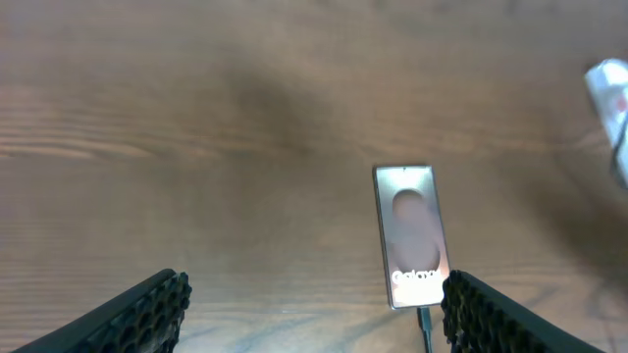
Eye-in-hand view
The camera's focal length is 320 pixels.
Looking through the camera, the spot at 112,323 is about 6.6 cm away.
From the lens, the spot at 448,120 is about 44.3 cm away.
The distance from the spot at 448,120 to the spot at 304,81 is 20.7 cm.
